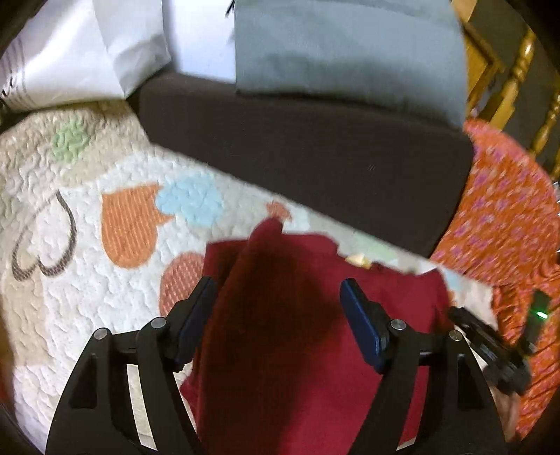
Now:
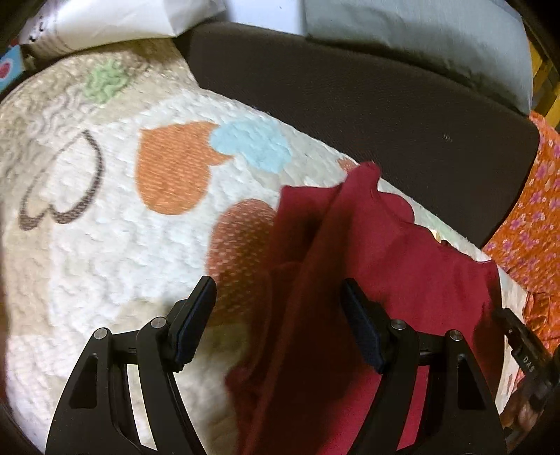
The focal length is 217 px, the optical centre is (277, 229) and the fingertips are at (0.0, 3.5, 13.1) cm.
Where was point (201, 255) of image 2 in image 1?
[155, 298]
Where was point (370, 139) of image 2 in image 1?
[298, 180]
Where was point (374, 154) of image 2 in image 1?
[305, 192]
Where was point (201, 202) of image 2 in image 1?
[151, 257]
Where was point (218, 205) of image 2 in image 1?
[163, 259]
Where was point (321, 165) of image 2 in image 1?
[249, 213]
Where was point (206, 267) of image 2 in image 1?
[160, 307]
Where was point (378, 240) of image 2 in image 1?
[296, 275]
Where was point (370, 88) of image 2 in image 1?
[294, 134]
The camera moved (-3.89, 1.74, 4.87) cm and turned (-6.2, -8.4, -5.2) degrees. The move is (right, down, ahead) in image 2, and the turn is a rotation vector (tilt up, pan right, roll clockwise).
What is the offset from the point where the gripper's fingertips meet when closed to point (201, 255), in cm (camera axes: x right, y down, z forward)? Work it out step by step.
In image 1: (155, 298)
Lens distortion: too large to triangulate
Depth ≈ 14.3 cm
Right of the camera ≈ -5.3 cm
Down from the camera ≈ 1.8 cm
Offset = (right, down, depth) − fingertips = (-5.3, 1.8, 14.3) − (0.0, 3.5, 13.1) = (-5.3, -1.7, 1.2) cm
If I closed now, would that point be between the fingertips? no
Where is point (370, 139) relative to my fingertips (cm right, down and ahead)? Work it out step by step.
In image 1: (298, 180)
Lens distortion: too large to triangulate
Depth ≈ 24.9 cm
Right of the camera ≈ 12.3 cm
Down from the camera ≈ -11.9 cm
Offset = (right, down, depth) − fingertips = (12.3, -11.9, 24.9) − (0.0, 3.5, 13.1) = (12.3, -15.4, 11.8) cm
If I closed now, would that point be between the fingertips? no
